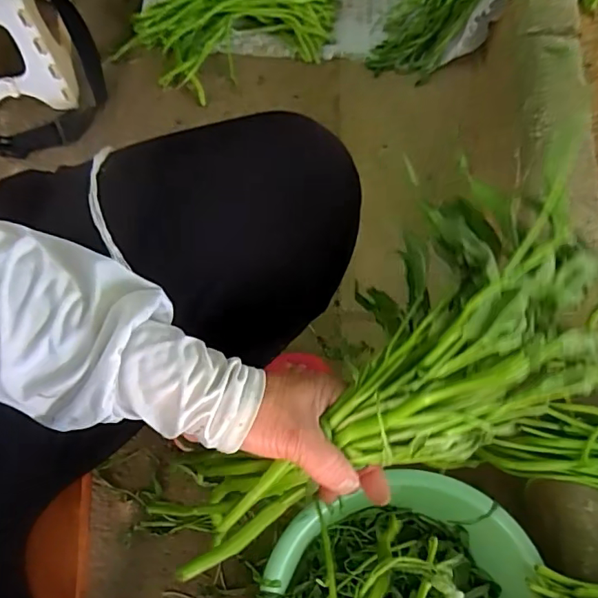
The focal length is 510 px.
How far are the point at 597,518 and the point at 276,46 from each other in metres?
0.896

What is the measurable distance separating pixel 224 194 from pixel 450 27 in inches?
27.92

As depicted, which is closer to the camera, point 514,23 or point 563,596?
point 563,596

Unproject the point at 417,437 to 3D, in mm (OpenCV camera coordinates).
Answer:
(73, 89, 305)

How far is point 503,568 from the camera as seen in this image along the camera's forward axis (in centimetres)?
58.9

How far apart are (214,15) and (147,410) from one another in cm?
86.1

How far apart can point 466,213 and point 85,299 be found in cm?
29.8

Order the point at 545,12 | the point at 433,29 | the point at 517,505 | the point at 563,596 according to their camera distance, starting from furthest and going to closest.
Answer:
the point at 433,29 > the point at 545,12 > the point at 517,505 > the point at 563,596

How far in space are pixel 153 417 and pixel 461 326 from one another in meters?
0.198

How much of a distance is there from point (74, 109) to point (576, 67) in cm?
76.9

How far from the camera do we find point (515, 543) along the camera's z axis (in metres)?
0.567

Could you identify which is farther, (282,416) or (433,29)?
(433,29)

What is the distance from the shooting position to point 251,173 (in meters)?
0.411

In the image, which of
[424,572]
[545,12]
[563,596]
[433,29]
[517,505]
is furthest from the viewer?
[433,29]

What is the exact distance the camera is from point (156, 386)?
29.6cm

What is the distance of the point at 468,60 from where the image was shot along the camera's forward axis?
38.51 inches

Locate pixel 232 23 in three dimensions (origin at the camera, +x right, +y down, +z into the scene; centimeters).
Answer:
(-11.6, -44.4, 99.8)

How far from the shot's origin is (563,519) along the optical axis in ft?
1.897

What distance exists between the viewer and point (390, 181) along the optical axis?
2.875 ft

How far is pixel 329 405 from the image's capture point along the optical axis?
32.2cm

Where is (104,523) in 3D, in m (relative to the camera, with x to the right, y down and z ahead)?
(-0.273, 0.318, 0.650)

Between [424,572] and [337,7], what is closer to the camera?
[424,572]

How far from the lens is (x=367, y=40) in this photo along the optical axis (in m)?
1.012
